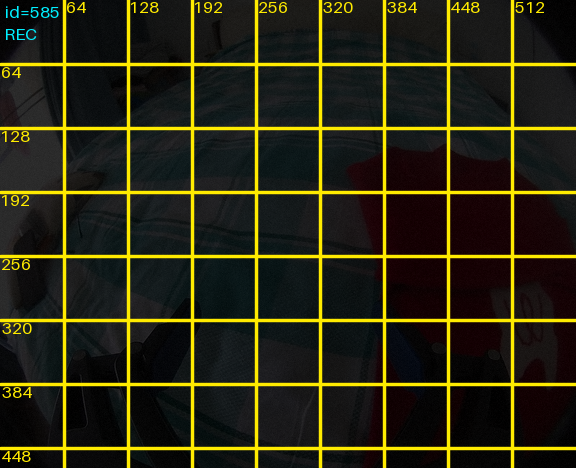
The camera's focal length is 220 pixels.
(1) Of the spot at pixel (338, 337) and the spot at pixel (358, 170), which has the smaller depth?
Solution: The spot at pixel (338, 337)
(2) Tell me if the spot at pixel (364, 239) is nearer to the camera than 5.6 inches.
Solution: Nope
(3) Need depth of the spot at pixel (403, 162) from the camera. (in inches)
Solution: Roughly 9.1 inches
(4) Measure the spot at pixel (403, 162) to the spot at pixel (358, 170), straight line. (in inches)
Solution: Roughly 2.8 inches
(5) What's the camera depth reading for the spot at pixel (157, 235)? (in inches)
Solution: Roughly 9.0 inches
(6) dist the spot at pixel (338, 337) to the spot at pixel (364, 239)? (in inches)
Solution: Roughly 3.7 inches
